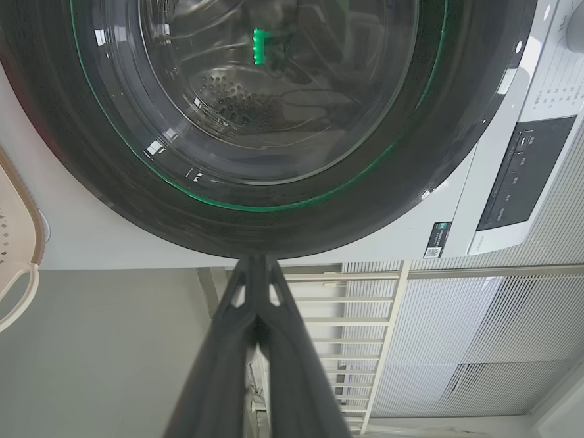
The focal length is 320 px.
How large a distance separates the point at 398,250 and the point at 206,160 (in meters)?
0.265

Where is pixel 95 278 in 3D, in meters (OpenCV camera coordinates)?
(-0.468, 0.143, 0.718)

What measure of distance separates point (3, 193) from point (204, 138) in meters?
0.265

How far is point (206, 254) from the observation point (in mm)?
408

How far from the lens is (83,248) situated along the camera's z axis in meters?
0.430

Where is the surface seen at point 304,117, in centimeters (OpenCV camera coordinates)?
(1.4, -12.1, 38.0)

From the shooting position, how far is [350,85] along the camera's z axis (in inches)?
14.12

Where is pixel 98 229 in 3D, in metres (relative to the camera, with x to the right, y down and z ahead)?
(-0.266, 0.014, 0.414)

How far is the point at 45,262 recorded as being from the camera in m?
0.444

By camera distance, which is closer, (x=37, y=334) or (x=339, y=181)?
(x=339, y=181)

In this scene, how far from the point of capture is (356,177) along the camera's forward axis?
38.1cm

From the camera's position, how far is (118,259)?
0.438m

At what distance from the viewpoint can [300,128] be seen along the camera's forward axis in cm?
38.6

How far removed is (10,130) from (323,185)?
0.382 metres

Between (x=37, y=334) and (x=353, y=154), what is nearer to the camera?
(x=353, y=154)

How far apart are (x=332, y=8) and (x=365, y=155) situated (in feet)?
0.510

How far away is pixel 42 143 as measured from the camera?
0.352 m

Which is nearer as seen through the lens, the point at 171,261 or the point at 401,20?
the point at 401,20

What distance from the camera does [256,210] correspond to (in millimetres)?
400

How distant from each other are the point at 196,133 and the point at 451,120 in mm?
276

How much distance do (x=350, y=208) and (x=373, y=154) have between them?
0.215ft
